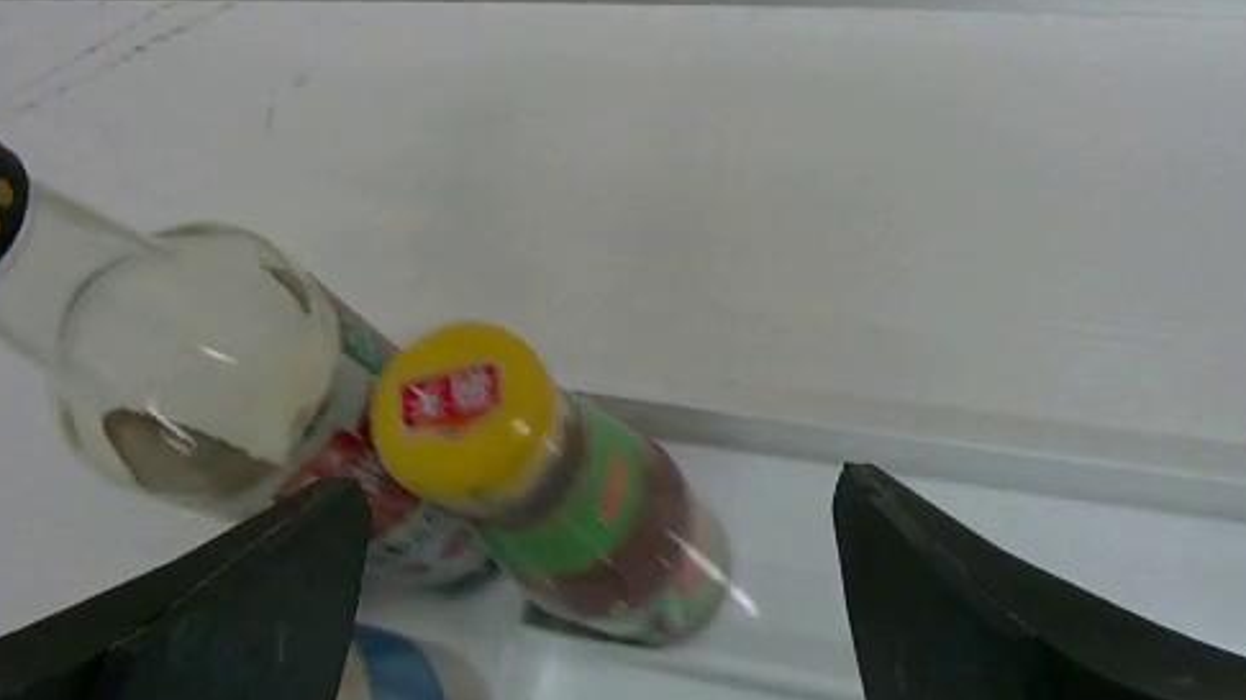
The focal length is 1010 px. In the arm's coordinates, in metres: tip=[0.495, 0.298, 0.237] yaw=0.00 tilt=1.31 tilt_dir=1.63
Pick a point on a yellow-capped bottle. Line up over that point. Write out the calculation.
Yellow-capped bottle: at (585, 508)
Where the gripper would land: (759, 672)
Gap right in the image: about -0.017 m
Gap up in the image: about 0.014 m
Image right, in the arm's axes = (cos(yaw), sin(yaw)) = (cos(0.00), sin(0.00)) = (1.000, 0.000)
Image up, in the arm's axes = (-sin(yaw), cos(yaw)) = (0.000, 1.000)
Move = gap right * image right + gap up * image up = -0.017 * (1.000, 0.000) + 0.014 * (0.000, 1.000) = (-0.017, 0.014) m
Target = tip + move = (0.495, 0.298) + (-0.017, 0.014) = (0.478, 0.312) m
Distance to move = sqrt((-0.017)^2 + 0.014^2) = 0.022 m
Already lined up (within 0.02 m)? 0.022 >= 0.02, so no
